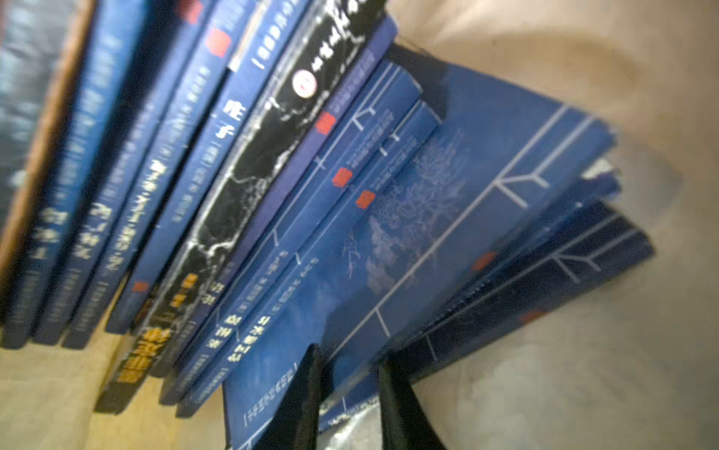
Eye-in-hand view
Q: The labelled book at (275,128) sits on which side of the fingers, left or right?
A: That's left.
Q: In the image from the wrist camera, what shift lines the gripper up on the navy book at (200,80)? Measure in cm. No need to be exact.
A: Move the gripper 5 cm left and 9 cm up.
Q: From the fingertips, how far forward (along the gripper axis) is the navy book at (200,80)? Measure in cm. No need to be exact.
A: 2 cm from the fingertips.
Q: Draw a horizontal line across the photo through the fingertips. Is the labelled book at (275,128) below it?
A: No.
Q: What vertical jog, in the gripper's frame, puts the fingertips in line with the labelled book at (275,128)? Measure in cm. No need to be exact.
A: Move 8 cm up.
